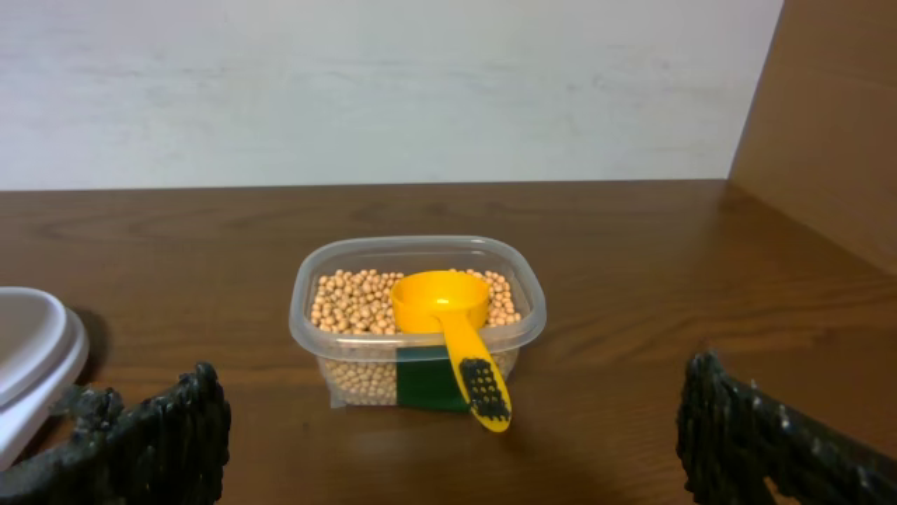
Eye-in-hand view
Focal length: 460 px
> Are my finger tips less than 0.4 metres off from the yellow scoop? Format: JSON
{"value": true}
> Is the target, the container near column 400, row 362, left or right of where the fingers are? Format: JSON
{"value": "left"}
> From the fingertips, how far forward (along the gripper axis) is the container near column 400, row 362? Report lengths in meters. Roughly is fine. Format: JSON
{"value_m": 0.14}
